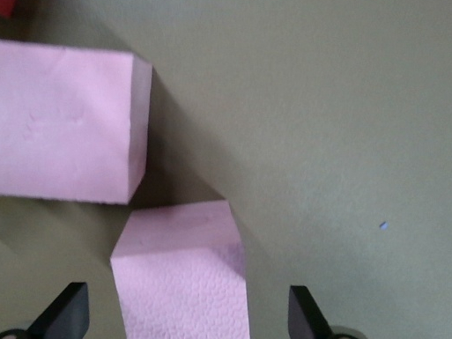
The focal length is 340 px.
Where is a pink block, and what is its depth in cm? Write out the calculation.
Position in the image: (182, 280)
Opposite edges: (117, 290), (244, 275)
Size in pixels = sqrt((244 - 117)^2 + (290 - 275)^2) = 128 px
Real size: about 5.8 cm
Depth = focal length * real size / size in pixels = 340 * 5.8 / 128 = 15.4 cm
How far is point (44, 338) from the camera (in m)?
0.114
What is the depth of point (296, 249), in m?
0.225
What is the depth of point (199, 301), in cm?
15.6
